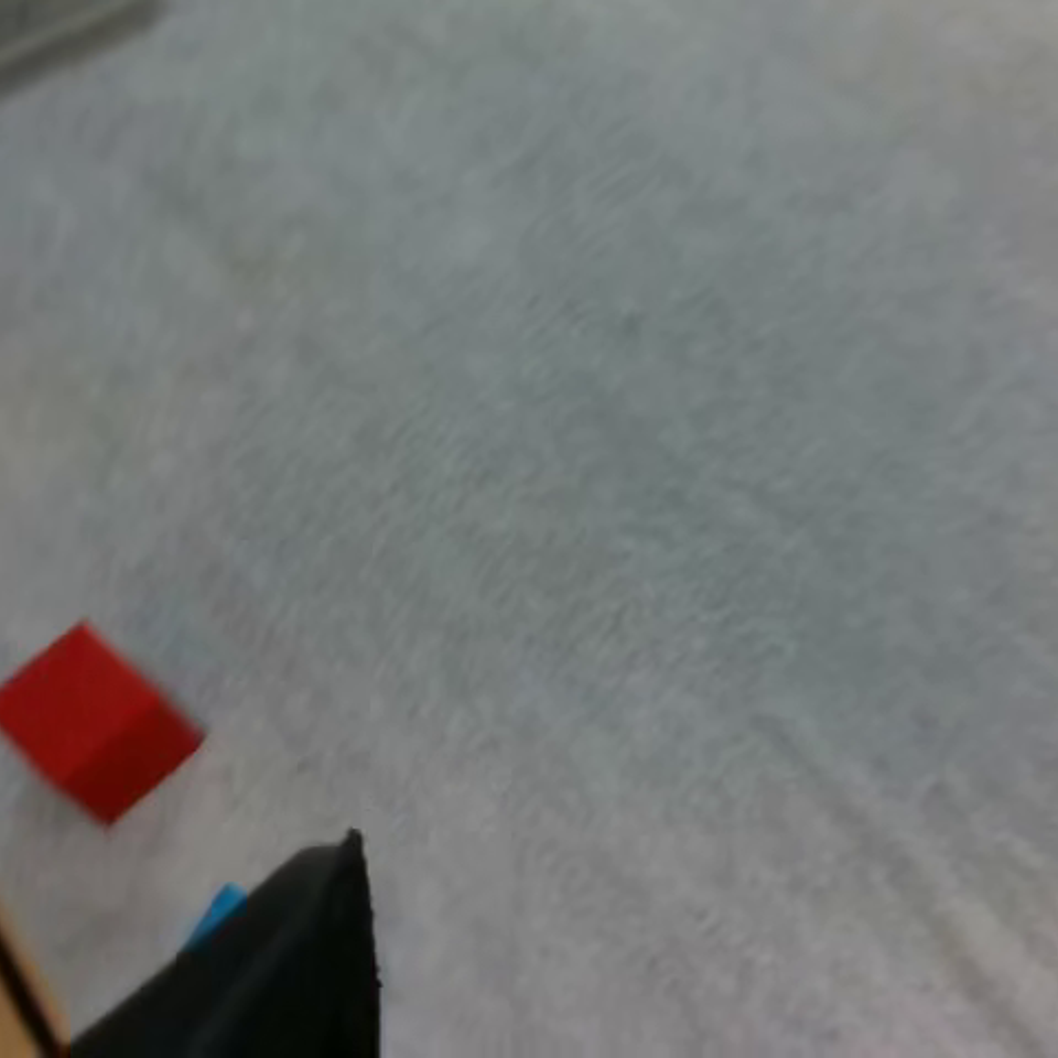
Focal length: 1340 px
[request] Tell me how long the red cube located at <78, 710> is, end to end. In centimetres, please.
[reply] 5.3 centimetres.
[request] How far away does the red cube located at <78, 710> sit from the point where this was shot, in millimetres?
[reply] 402 millimetres.
